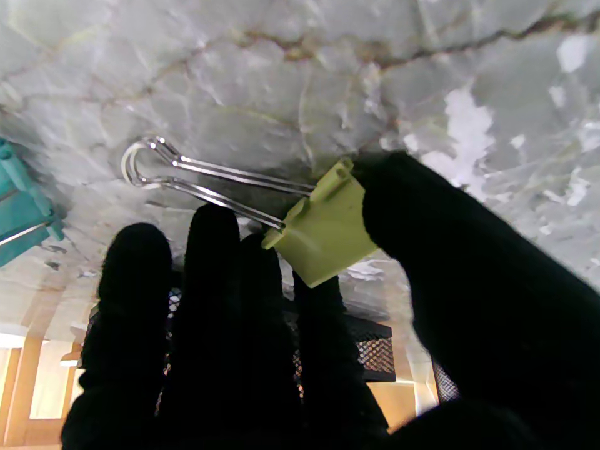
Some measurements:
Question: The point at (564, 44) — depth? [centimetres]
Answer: 7.1

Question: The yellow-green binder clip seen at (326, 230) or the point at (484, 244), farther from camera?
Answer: yellow-green binder clip seen at (326, 230)

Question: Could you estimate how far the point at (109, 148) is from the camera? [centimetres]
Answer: 9.2

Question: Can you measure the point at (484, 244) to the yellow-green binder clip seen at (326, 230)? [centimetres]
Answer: 5.1

